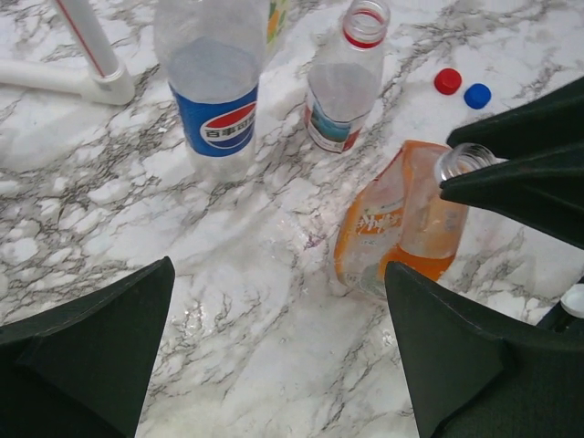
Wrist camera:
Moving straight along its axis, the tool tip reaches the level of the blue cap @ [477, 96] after 31.9 cm.
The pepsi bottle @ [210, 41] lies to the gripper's left.
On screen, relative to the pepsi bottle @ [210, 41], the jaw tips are lower.
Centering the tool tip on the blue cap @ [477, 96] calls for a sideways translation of 23.2 cm right.
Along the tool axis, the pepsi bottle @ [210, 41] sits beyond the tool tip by 11.7 cm.
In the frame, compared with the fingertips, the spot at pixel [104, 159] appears higher.
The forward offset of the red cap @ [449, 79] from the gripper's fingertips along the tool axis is 33.5 cm.
